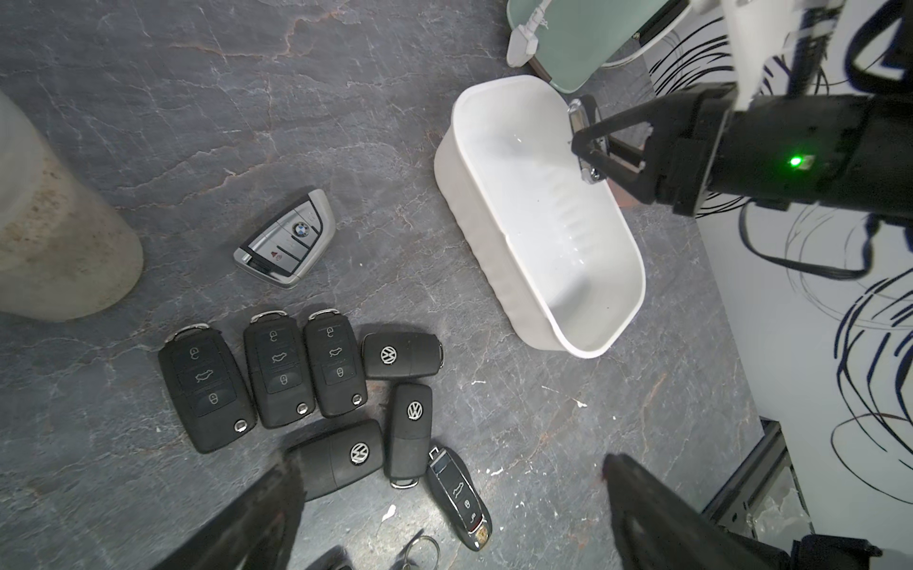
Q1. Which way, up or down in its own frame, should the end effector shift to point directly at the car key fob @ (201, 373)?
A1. down

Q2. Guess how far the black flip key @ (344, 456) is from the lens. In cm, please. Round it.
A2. approximately 21 cm

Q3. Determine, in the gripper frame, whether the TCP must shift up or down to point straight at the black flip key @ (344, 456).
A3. down

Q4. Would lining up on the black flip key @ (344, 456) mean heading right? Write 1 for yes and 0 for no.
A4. 0

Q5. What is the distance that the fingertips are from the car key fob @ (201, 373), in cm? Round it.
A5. approximately 17 cm

